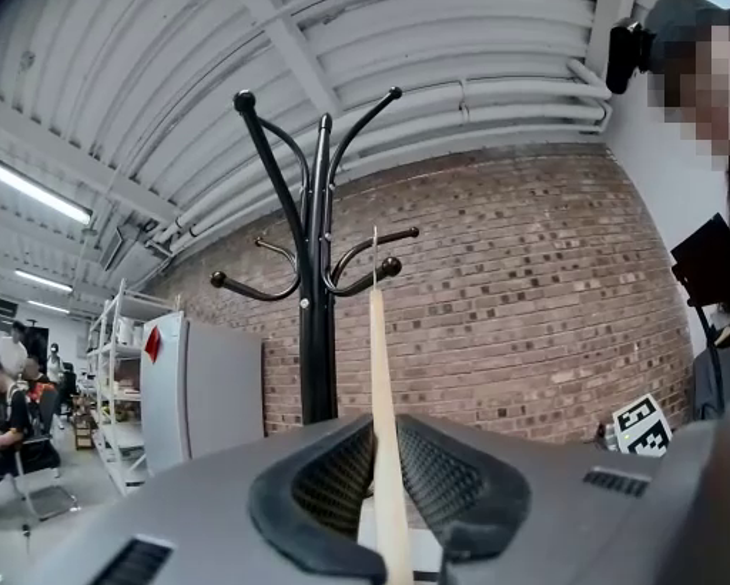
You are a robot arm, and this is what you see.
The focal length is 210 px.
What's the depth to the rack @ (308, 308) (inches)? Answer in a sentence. The camera is 11.3 inches from the rack @ (308, 308).
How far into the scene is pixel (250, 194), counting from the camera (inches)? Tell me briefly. Estimated at 61.1 inches.
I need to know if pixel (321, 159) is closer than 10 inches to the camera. No.
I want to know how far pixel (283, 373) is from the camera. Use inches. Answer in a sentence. That's 49.3 inches.
